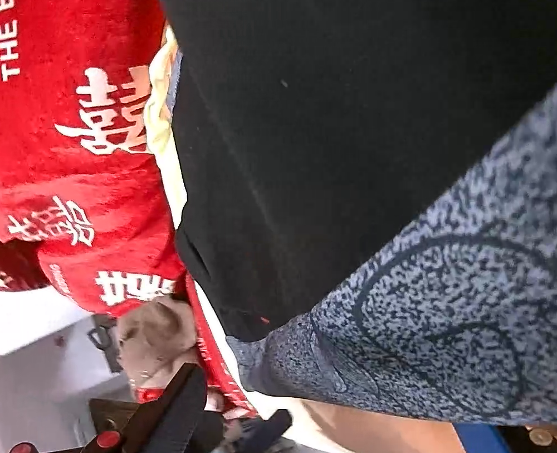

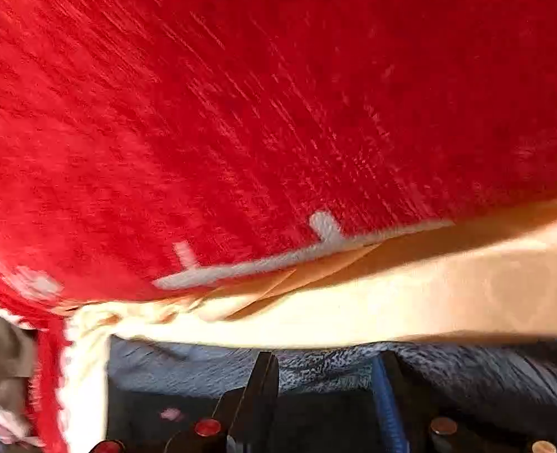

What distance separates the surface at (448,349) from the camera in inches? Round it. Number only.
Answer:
4
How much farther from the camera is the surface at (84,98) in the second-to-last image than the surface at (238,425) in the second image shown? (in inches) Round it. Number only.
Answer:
12
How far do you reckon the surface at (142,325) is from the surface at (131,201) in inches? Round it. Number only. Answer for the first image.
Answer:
32
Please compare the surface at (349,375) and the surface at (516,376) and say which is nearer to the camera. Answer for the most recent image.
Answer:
surface at (516,376)
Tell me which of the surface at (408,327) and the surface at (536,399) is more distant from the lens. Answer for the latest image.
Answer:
surface at (408,327)
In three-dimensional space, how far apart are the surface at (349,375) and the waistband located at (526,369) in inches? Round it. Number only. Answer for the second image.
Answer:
3
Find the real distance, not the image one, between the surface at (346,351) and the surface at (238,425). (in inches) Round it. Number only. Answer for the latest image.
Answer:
3
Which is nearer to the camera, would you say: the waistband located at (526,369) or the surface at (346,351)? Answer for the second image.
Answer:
waistband located at (526,369)
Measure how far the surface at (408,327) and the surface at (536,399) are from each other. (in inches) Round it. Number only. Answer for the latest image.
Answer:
2
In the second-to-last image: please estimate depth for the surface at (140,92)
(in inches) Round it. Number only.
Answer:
15
